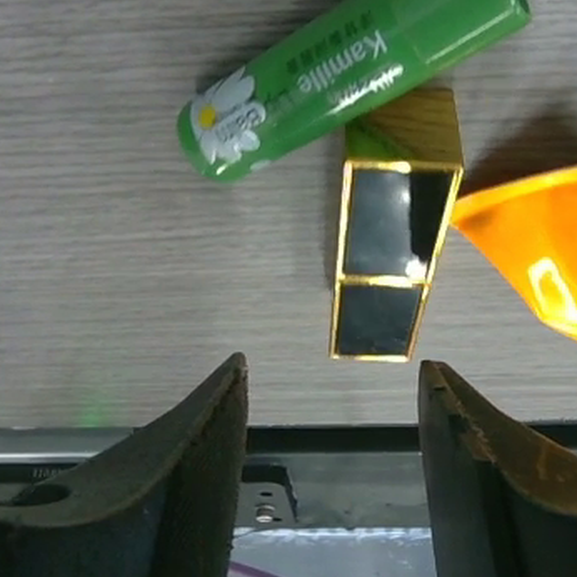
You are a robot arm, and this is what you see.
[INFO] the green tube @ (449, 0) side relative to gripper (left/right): Right
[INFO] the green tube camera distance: 0.101 meters
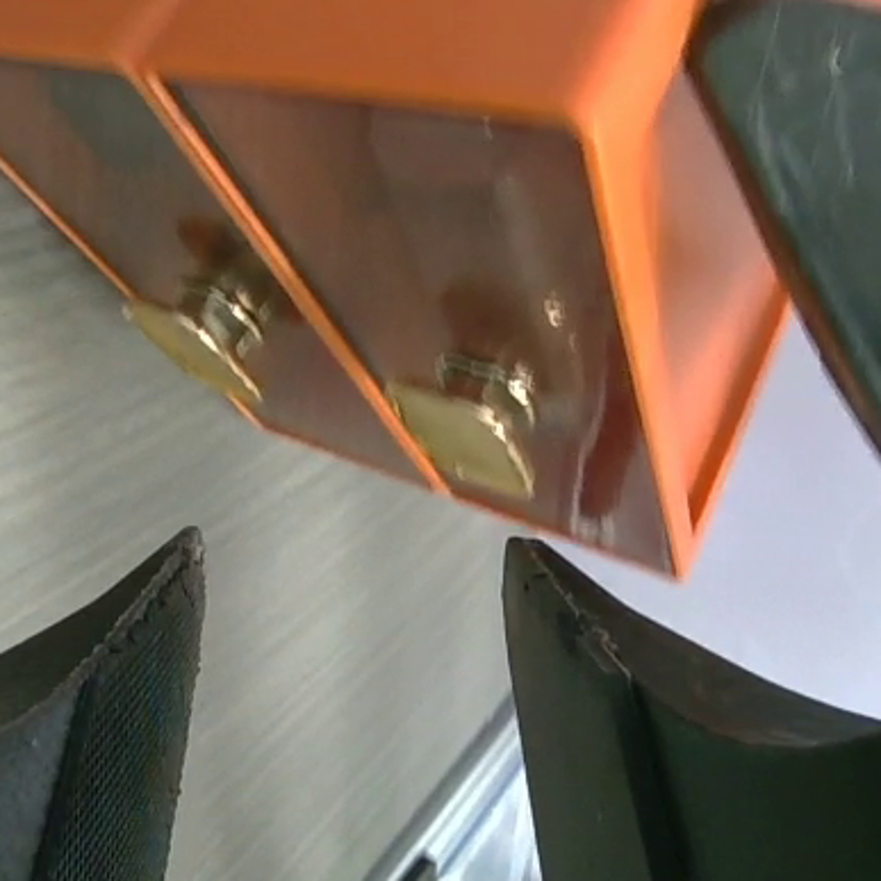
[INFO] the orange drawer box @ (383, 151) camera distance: 0.121 meters
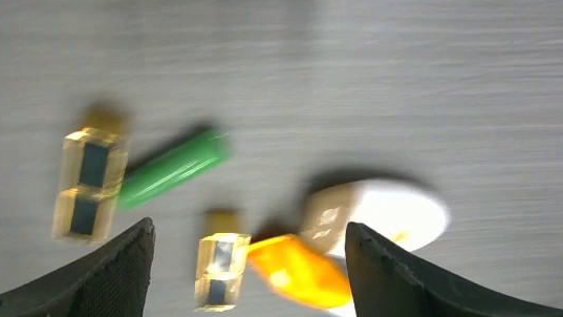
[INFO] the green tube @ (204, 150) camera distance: 0.213 meters
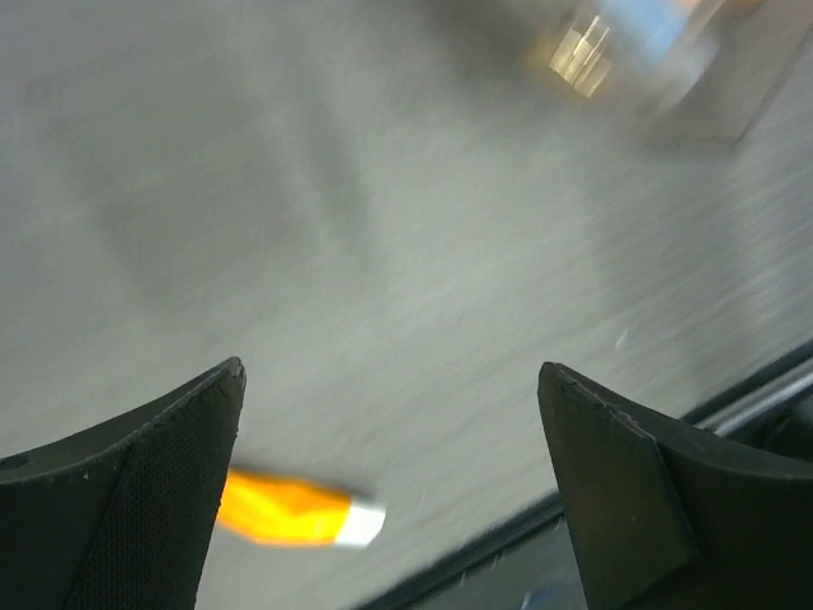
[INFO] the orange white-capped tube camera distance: 0.312 meters
